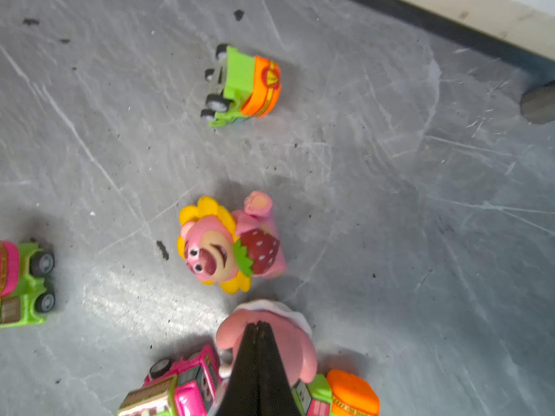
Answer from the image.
- closer: the sunflower figurine at pixel (217, 245) or pixel (502, 183): the sunflower figurine at pixel (217, 245)
- depth of the green-orange car at pixel (242, 84): 11.7 cm
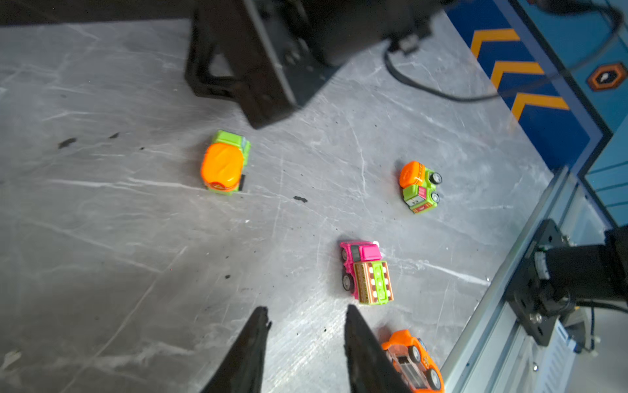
- closer: pixel (263, 59) or the pink truck at pixel (367, 272): pixel (263, 59)
- depth of pixel (171, 376): 13.5 cm
